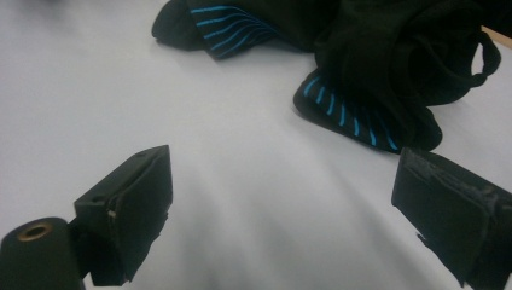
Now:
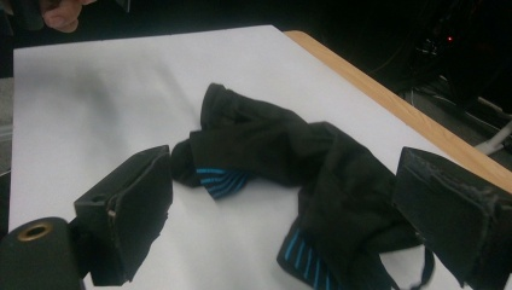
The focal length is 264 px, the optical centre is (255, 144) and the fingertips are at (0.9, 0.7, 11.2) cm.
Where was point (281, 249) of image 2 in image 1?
[298, 90]
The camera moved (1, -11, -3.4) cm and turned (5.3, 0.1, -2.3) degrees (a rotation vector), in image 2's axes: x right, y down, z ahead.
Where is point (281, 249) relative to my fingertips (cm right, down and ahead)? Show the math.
Match in image 1: (298, 90)
Lens distortion: small
With the camera's turn undone = (298, 90) rotated by (-5.3, -0.1, 2.3) degrees = (299, 117)
Shift in y = 117 - 249 = -132 px
Pixels from centre = 117 - 144 = -27 px
Depth = (focal length * move down - pixels from centre * move ahead) / shift = (264 * (-11) - (-27) * (-3.4)) / (-132) = (-2904 - 91.8) / (-132) = -2995.8 / (-132) = 22.7 cm
Right of the camera = (x - centre x) * depth / focal length = (281 - 255) * 22.7 / 264 = 2.2 cm
Down from the camera = (y - centre y) * depth / focal length = (249 - 144) * 22.7 / 264 = 9.0 cm
Offset = (right, down, depth) - fingertips = (2.2, 9.0, 22.7) - (0.9, 0.7, 11.2) = (1.3, 8.3, 11.5) cm
Would closing now pinch that exact spot? no
